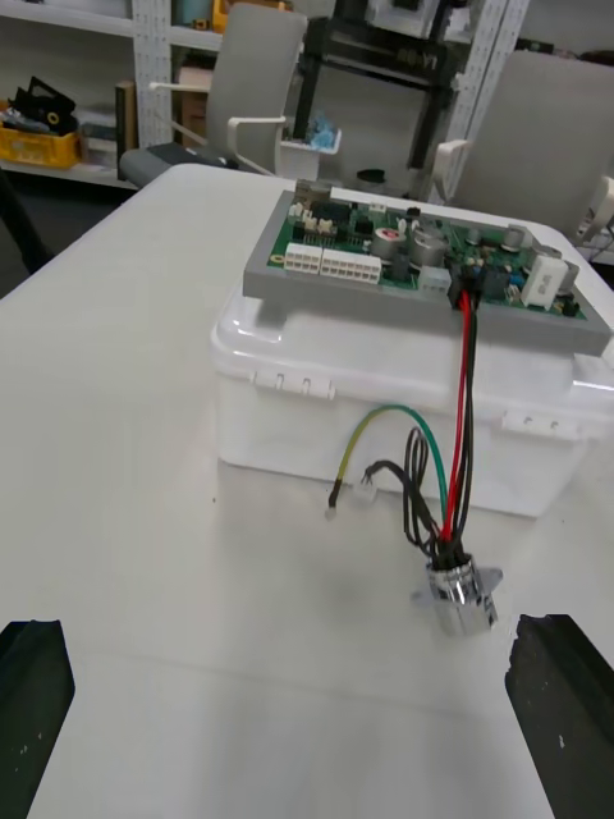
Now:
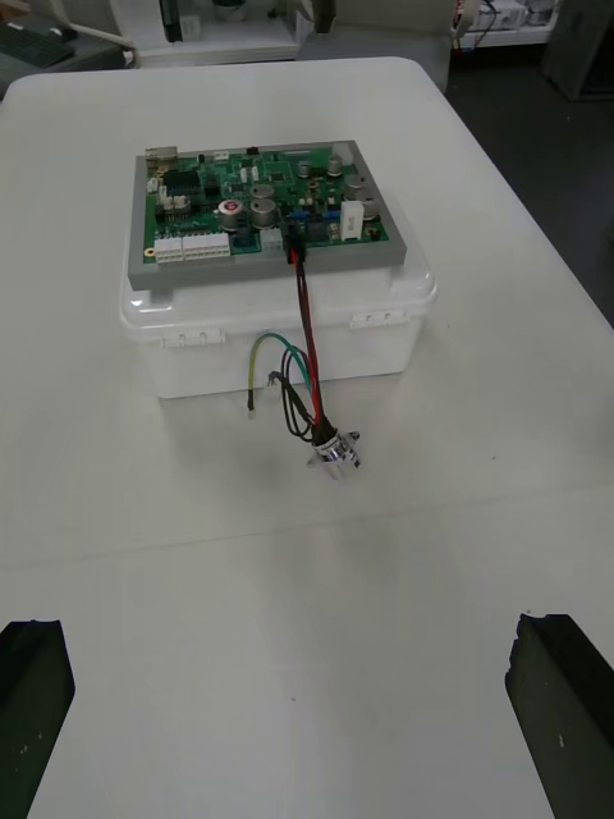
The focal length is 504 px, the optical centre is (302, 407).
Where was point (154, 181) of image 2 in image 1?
[298, 206]
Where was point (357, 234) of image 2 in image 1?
[546, 303]
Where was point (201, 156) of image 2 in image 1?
[354, 204]
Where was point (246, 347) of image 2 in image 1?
[354, 417]
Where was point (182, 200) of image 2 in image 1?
[328, 224]
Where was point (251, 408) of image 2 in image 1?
[332, 506]
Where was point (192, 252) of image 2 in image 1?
[330, 269]
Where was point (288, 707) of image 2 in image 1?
out of view
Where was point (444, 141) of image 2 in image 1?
[586, 298]
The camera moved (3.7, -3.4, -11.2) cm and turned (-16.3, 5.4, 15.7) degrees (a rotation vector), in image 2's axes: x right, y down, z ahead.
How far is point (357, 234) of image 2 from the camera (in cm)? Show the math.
Match in image 1: (546, 303)
Lens distortion: small
Without the rotation = (546, 303) rotated by (16.3, -5.4, -15.7) degrees = (456, 84)
Parallax in y = 84 - 234 = -150 px
Pixels from centre = 84 - 407 = -323 px
Depth = (focal length * move down - pixels from centre * move ahead) / parallax = (504 * (-3.4) - (-323) * (-11.2)) / (-150) = (-1713.6 - 3617.6) / (-150) = -5331.2 / (-150) = 35.5 cm
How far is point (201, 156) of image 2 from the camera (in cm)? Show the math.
Match in image 1: (354, 204)
Lens distortion: small
Without the rotation = (354, 204) rotated by (16.3, -5.4, -15.7) degrees = (222, 10)
Parallax in y = 10 - 156 = -146 px
Pixels from centre = 10 - 407 = -397 px
Depth = (focal length * move down - pixels from centre * move ahead) / parallax = (504 * (-3.4) - (-397) * (-11.2)) / (-146) = (-1713.6 - 4446.4) / (-146) = -6160 / (-146) = 42.2 cm
